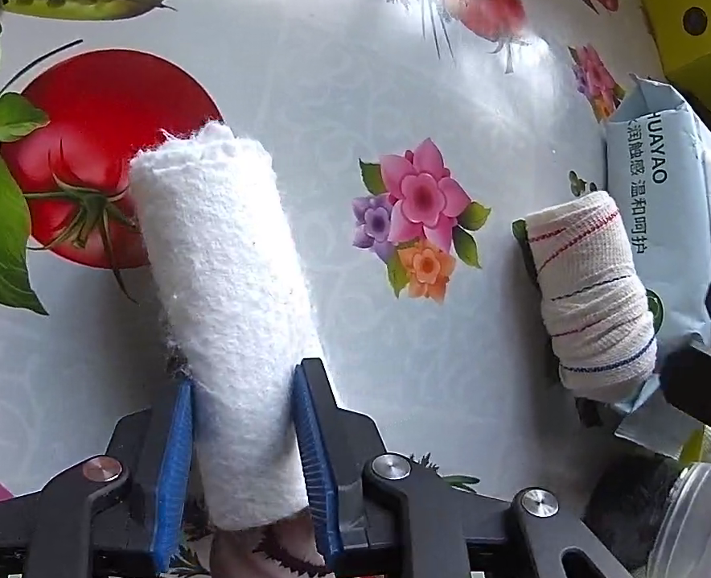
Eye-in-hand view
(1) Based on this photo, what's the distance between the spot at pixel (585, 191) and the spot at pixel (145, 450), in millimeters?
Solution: 227
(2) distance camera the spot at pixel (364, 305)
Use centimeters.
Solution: 16.1
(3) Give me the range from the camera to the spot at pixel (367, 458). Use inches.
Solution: 3.5
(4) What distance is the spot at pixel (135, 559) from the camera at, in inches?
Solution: 2.5
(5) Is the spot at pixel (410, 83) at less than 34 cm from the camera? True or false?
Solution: True.
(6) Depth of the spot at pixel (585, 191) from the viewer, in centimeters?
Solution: 22.8
